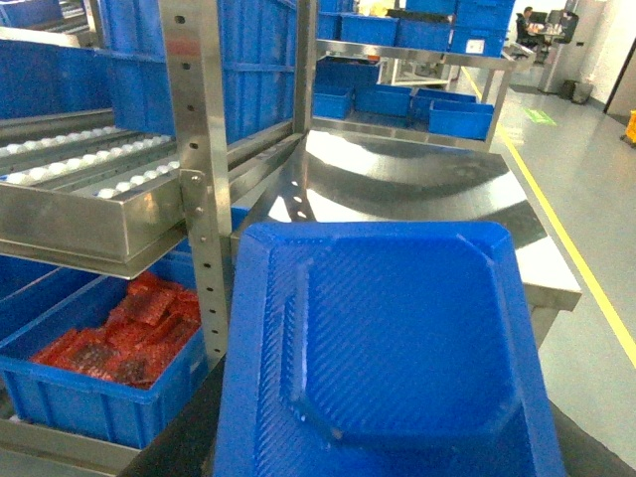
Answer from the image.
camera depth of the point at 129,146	0.796 metres
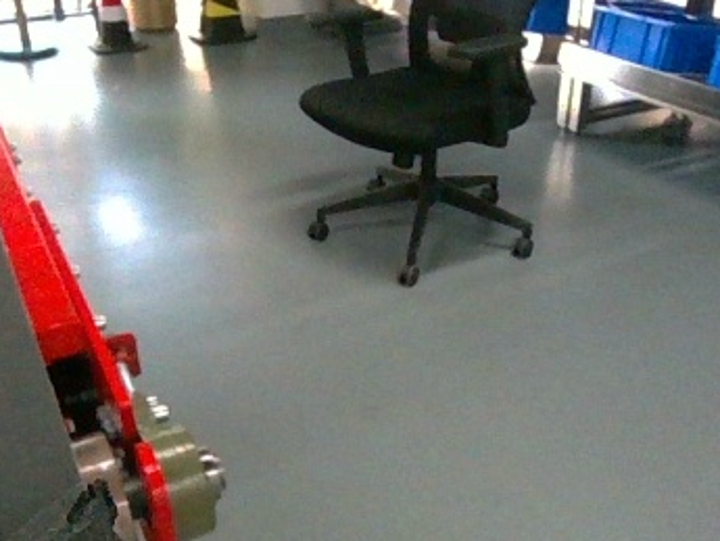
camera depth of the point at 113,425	0.509 metres
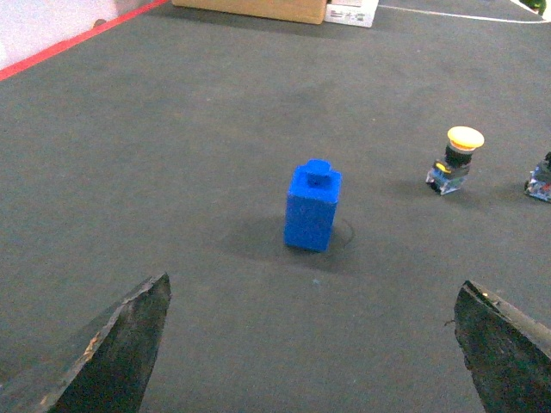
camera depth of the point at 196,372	0.269 metres
